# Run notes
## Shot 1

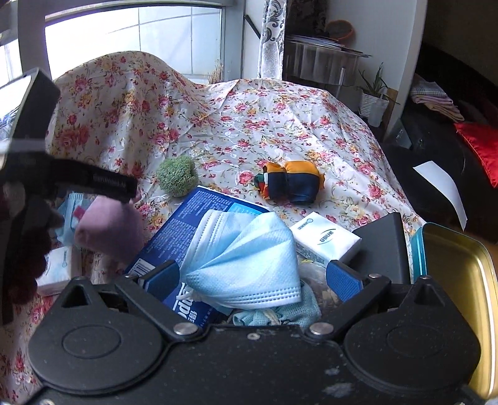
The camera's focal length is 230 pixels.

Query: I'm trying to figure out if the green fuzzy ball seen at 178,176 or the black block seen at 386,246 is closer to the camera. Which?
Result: the black block
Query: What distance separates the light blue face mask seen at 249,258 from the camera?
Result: 14.6cm
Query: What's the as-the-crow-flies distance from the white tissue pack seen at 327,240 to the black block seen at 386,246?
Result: 6.5cm
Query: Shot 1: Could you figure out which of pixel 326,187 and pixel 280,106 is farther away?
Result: pixel 280,106
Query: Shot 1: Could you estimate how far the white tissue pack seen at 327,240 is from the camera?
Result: 22.9cm
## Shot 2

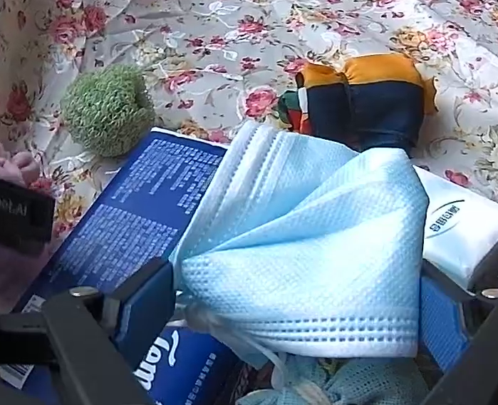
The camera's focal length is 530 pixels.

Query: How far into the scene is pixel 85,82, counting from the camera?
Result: 31.0cm
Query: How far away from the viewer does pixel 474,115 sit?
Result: 31.9cm
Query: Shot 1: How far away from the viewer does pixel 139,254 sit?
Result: 18.4cm
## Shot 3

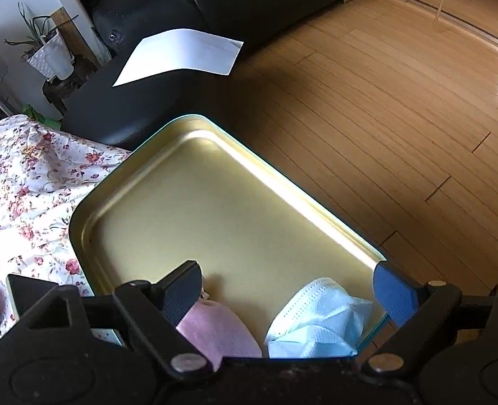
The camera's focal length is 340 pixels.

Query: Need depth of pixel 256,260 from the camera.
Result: 27.5cm
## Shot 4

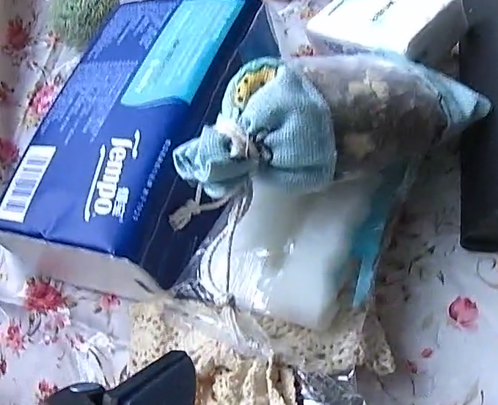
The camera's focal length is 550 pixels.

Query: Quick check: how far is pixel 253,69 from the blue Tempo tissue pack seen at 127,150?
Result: 6.6cm
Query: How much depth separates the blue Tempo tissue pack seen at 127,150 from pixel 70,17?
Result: 11.6cm
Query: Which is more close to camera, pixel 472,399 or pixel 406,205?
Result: pixel 472,399
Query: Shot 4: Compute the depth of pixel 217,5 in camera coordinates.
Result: 25.8cm
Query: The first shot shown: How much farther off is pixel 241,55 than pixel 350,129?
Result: 59.0cm
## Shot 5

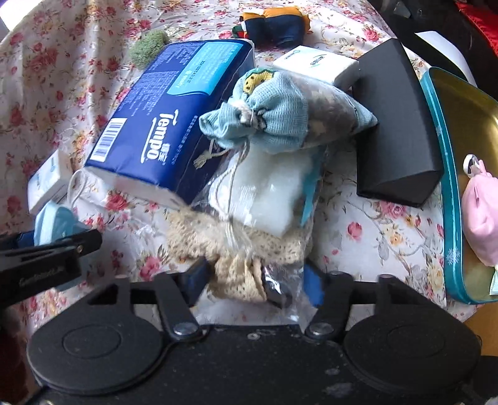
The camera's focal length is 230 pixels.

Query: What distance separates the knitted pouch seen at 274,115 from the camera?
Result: 10.3cm
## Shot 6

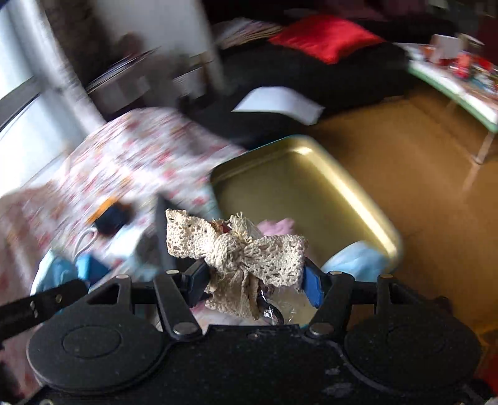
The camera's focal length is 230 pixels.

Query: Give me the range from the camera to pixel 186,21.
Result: 79.5cm
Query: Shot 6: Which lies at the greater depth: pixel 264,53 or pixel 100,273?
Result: pixel 264,53
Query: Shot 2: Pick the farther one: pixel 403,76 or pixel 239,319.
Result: pixel 403,76
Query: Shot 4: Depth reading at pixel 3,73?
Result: 36.7cm
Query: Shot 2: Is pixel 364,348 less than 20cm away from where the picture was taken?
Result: yes
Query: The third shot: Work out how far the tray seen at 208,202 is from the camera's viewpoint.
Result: 31.8cm
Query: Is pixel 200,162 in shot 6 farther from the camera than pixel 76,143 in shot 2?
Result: yes
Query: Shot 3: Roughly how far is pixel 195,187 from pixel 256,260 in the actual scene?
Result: 10.1cm
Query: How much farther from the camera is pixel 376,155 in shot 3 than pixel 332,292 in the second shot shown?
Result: 56.1cm
